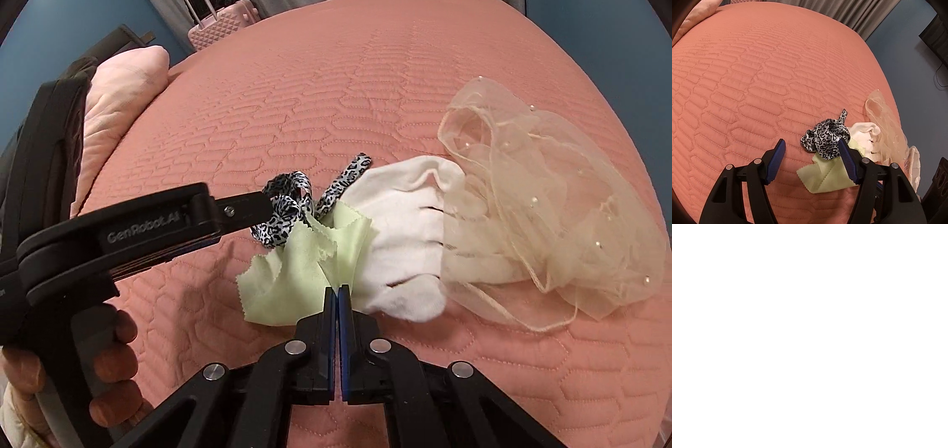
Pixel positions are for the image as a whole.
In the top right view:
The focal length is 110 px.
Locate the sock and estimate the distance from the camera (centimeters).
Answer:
(865, 134), 16.4 centimeters

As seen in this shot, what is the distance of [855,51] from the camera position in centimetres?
39.2

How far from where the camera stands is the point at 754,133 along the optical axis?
123 millimetres

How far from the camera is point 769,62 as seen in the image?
0.18 metres

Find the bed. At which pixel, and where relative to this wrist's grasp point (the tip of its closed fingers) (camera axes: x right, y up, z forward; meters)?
(758, 86), offset (-0.085, 0.077, 0.022)

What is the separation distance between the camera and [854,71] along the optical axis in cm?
28.3

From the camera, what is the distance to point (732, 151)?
101 millimetres

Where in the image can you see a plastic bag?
(913, 163)

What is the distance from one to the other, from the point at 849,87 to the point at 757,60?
0.21m

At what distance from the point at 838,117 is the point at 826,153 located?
2.94 inches

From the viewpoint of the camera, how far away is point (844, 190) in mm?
130

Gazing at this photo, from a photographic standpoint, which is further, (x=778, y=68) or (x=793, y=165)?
(x=778, y=68)

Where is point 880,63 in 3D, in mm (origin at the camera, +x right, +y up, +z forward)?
(859, 615, 996)

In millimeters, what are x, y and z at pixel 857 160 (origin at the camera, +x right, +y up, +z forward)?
(38, -40, 76)

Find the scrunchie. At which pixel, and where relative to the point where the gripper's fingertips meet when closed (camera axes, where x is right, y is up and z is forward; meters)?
(827, 138), offset (0.020, 0.003, -0.001)

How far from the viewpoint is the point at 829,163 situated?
0.424ft

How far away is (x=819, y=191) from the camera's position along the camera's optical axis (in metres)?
0.11

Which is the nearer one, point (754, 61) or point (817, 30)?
point (754, 61)

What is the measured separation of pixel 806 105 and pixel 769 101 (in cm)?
5.8

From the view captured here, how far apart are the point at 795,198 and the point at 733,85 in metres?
0.19
